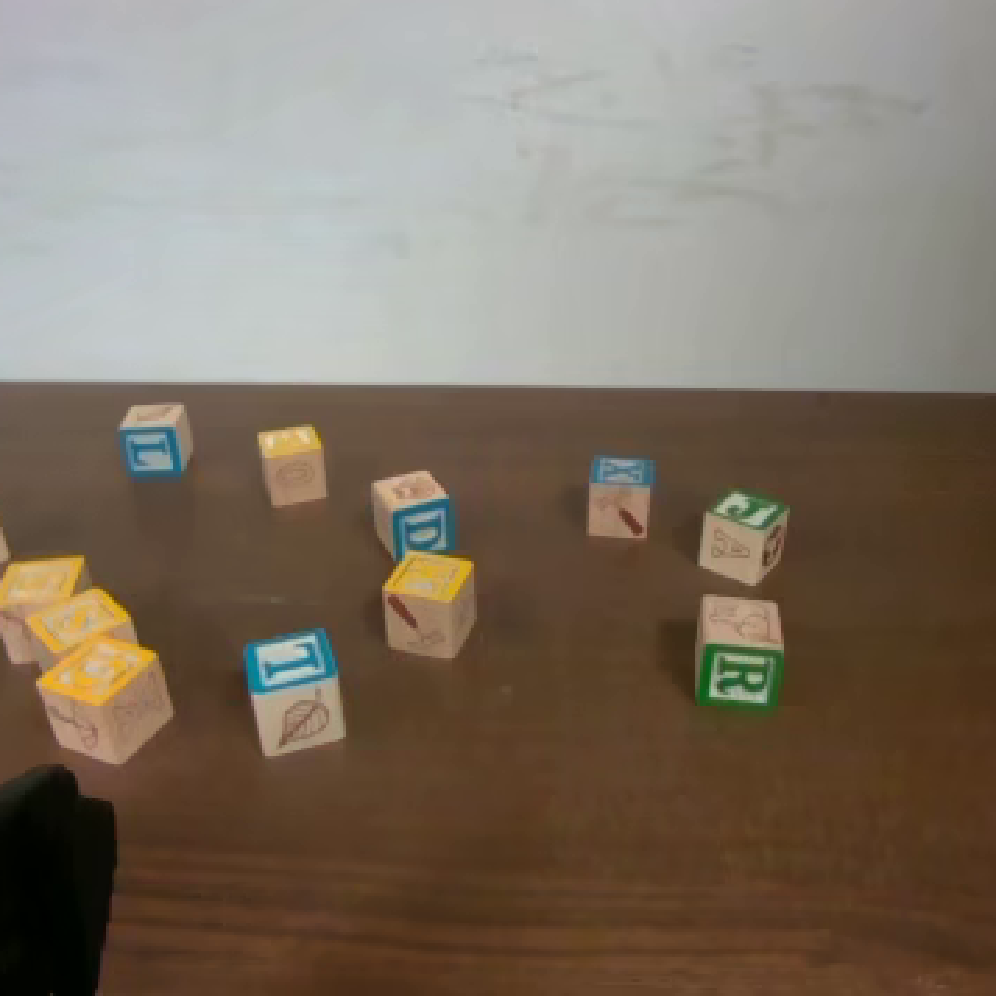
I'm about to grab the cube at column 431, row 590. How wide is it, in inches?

1.4 inches

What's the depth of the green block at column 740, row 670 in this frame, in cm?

34.2 centimetres

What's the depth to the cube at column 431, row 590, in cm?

36.5 centimetres

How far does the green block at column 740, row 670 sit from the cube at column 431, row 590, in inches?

4.9 inches

